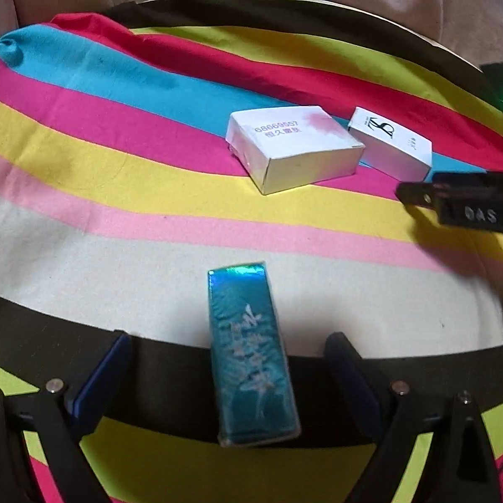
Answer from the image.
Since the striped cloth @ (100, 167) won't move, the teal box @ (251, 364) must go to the left in the image to meet it.
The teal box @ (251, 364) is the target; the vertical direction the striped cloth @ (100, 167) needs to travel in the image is down.
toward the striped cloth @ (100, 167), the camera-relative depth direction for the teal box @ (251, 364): farther
